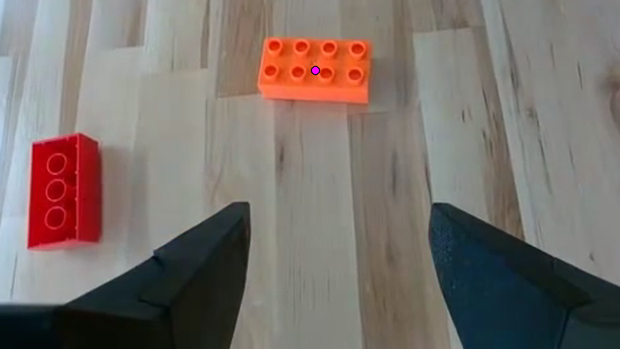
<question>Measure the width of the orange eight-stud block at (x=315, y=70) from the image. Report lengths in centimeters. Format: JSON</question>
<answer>{"result_cm": 3.5}</answer>
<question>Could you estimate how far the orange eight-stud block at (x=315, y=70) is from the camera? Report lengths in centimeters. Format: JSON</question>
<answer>{"result_cm": 24.3}</answer>
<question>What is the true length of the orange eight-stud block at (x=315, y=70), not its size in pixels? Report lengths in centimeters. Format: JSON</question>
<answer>{"result_cm": 6.3}</answer>
